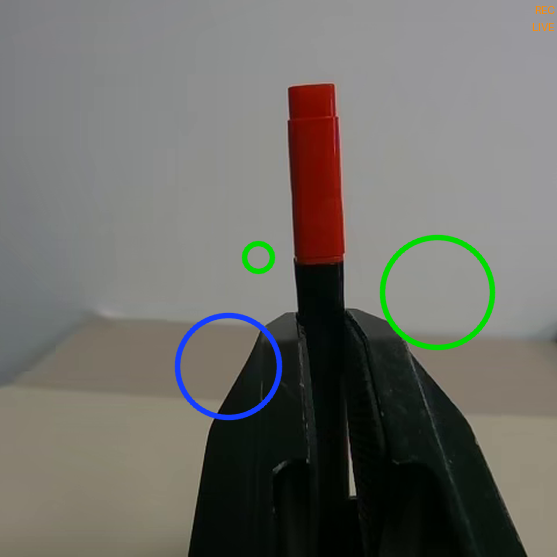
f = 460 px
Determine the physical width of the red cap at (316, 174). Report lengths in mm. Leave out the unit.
11

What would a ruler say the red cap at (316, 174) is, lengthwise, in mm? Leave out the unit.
36

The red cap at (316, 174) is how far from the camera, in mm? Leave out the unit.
92

